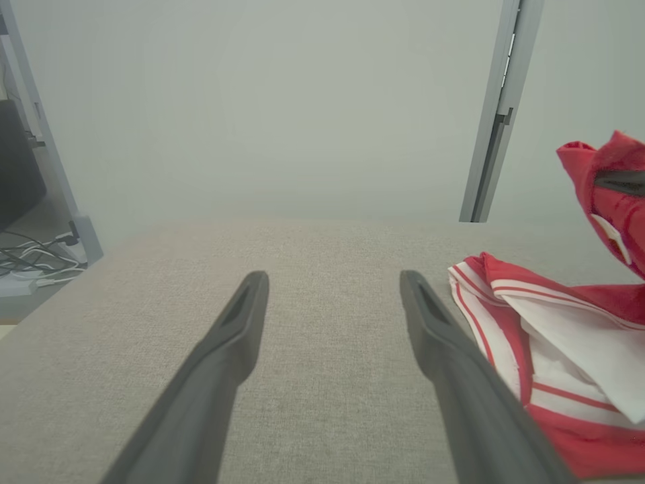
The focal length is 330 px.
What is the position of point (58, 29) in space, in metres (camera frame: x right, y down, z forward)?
(-0.526, -0.424, 0.667)

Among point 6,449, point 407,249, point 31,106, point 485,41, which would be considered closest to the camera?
point 6,449

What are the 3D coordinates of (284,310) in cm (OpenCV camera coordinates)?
(-3.4, 6.1, 29.1)

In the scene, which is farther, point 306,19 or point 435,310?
point 306,19

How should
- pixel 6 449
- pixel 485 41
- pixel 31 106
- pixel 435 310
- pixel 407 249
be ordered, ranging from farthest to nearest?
pixel 31 106
pixel 485 41
pixel 407 249
pixel 6 449
pixel 435 310

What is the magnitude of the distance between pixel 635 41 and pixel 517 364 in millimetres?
750

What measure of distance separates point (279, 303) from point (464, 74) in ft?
1.992

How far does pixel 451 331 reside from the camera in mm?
77

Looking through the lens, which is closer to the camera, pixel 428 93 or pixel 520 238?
pixel 520 238

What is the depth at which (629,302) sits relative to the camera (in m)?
0.230

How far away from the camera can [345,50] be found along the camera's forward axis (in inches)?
25.36

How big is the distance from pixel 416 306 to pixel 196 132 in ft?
2.494

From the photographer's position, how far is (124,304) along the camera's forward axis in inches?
12.34

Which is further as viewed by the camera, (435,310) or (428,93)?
(428,93)

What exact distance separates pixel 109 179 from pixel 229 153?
310 mm

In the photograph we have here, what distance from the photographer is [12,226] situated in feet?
4.320

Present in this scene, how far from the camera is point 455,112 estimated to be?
67.2 cm

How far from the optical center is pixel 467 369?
0.223ft

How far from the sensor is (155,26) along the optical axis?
653mm

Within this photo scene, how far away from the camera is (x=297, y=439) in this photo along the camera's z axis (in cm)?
19.0

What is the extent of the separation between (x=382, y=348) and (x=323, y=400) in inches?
2.45

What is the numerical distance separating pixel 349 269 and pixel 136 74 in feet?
2.144

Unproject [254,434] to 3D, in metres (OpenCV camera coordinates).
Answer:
(-0.041, 0.116, 0.193)
